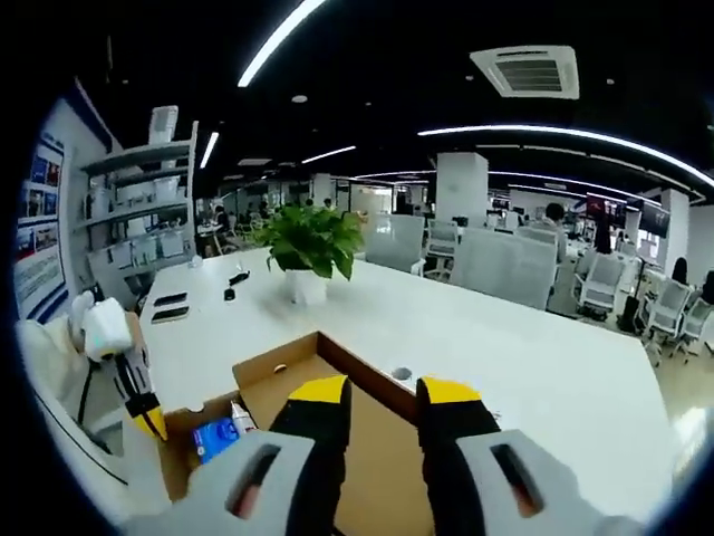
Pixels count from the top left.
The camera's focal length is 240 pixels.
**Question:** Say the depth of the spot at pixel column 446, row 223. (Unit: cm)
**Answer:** approximately 318.5 centimetres

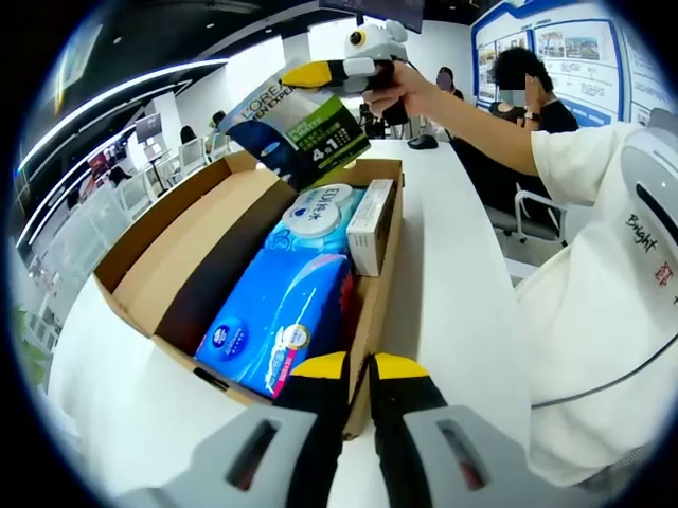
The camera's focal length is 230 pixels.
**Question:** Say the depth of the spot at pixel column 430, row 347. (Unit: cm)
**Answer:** approximately 18.4 centimetres

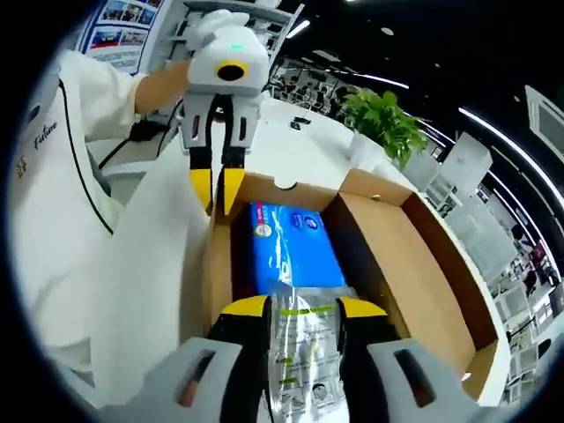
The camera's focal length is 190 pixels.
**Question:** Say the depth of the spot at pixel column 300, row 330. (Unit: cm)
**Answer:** approximately 12.0 centimetres

